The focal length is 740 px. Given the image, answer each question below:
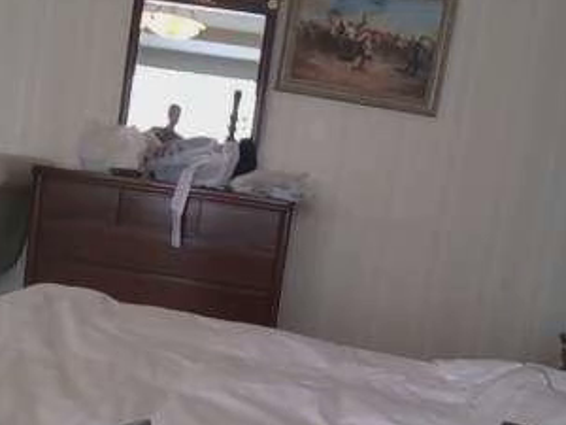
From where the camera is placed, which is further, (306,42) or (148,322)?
(306,42)

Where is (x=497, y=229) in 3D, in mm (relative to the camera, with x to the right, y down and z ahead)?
(1079, 87, 3712)

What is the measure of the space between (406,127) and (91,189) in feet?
5.107

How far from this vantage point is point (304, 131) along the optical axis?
3.750 metres

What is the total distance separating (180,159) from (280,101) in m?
0.674

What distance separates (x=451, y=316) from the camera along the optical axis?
374.2cm

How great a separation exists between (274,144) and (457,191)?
3.112 feet

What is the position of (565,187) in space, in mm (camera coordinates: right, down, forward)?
(1408, -121, 3683)

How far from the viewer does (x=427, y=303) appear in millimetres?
3747

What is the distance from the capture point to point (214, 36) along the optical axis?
371.0 centimetres

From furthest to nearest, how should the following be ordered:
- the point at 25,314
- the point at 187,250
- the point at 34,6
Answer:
the point at 34,6 > the point at 187,250 > the point at 25,314

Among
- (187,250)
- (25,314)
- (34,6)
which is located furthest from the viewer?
(34,6)

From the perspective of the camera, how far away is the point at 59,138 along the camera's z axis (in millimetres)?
3824

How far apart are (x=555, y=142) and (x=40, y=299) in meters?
2.809

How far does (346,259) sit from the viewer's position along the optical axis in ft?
12.349

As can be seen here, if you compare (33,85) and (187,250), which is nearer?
(187,250)

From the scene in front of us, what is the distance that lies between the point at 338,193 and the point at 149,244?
1009mm

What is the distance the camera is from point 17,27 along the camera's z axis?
3815 millimetres

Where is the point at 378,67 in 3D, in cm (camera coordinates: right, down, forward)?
(47.1, -71.4, 370.1)

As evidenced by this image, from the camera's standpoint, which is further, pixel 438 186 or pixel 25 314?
pixel 438 186

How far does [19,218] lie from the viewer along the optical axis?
3.612 metres

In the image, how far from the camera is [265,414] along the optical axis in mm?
1166

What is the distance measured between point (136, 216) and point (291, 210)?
68.9 centimetres
